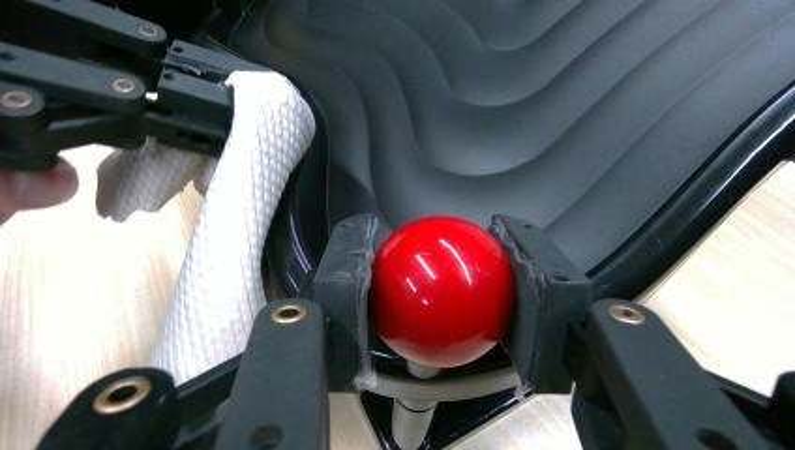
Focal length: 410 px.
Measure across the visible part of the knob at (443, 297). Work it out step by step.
Real size ≈ 2.8 cm
Endpoints: (443, 216), (443, 366)
Apparent size = 366 - 216 = 150 px
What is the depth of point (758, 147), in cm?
10.2
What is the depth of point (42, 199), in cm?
11.8
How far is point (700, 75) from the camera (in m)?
0.121
